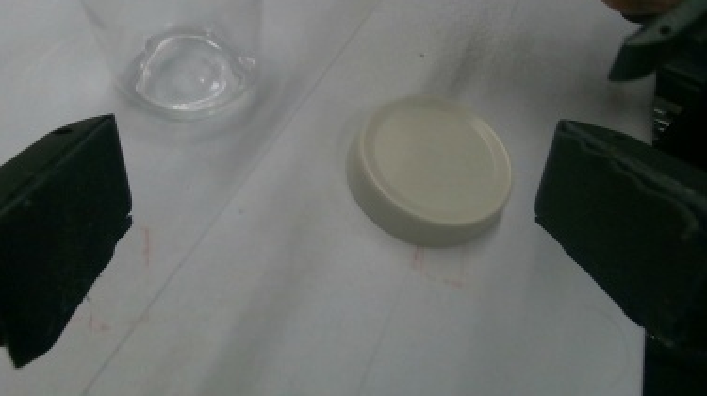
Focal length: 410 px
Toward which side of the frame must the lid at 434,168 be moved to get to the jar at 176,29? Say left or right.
left

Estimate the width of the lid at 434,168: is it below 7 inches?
Yes

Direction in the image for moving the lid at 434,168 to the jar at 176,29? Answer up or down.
up

